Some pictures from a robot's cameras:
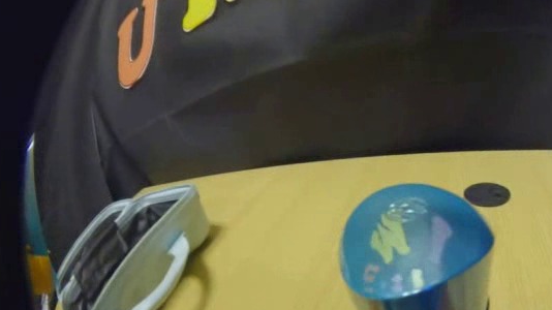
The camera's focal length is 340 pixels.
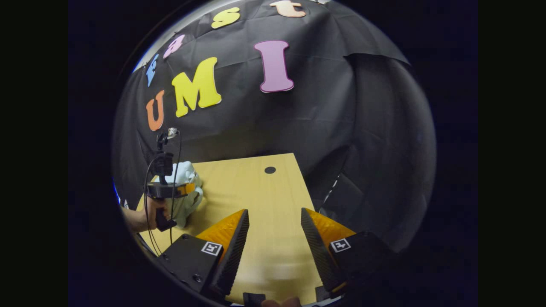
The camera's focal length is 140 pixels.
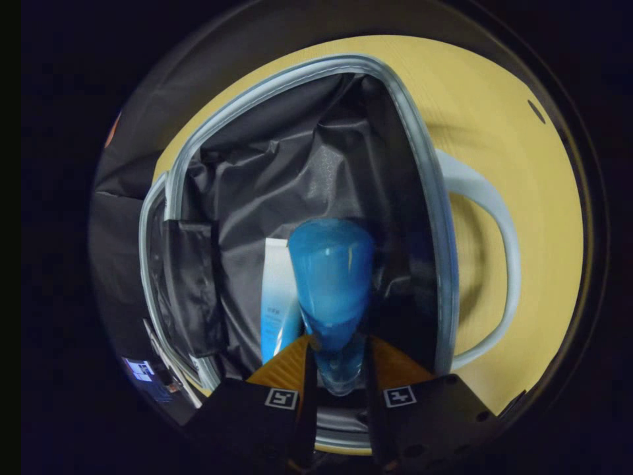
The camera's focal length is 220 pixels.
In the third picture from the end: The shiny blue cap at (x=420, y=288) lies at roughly five centimetres from the camera.
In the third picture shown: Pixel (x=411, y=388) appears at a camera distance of six centimetres.
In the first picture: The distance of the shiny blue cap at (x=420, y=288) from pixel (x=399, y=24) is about forty-five centimetres.
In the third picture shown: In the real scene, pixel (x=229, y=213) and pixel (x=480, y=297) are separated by twenty-seven centimetres, point to point.
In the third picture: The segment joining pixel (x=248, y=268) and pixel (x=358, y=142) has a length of eighteen centimetres.
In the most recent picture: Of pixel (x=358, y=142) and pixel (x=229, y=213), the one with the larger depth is pixel (x=229, y=213).
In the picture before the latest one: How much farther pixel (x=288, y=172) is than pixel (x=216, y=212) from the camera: eighteen centimetres.
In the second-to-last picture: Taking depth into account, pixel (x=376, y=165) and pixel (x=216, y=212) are seventy-nine centimetres apart.
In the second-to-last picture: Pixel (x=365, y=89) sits fifty-one centimetres from the camera.
